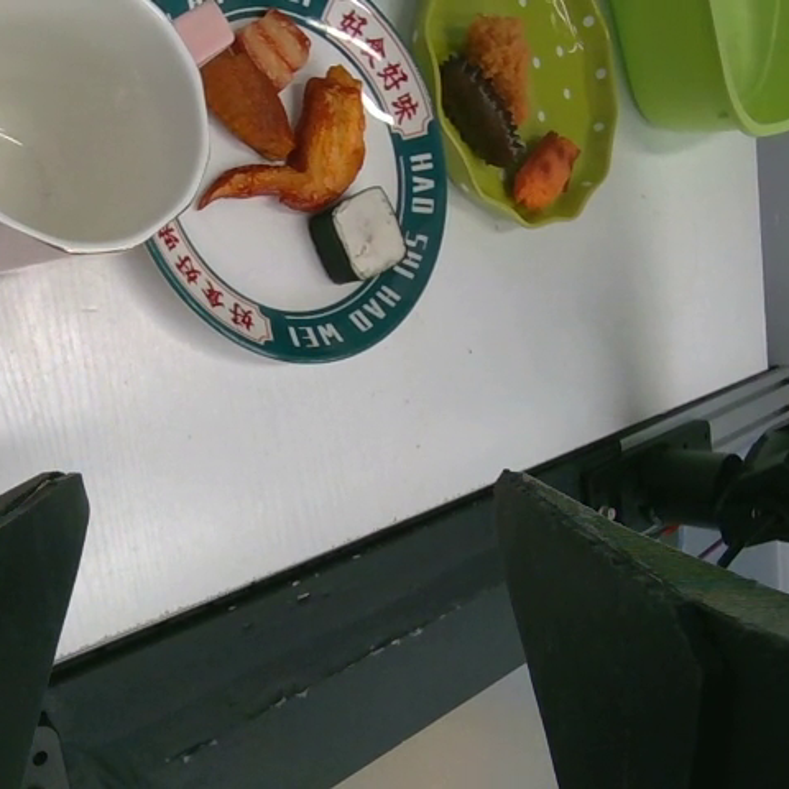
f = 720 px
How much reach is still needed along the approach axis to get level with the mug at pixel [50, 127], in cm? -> 17.1 cm
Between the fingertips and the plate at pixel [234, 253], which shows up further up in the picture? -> the plate at pixel [234, 253]
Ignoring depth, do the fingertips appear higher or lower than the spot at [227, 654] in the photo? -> higher
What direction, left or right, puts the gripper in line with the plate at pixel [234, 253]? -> left
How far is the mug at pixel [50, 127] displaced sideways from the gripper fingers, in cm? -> left: 9.2 cm
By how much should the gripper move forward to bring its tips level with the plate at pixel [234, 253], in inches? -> 8.0 in
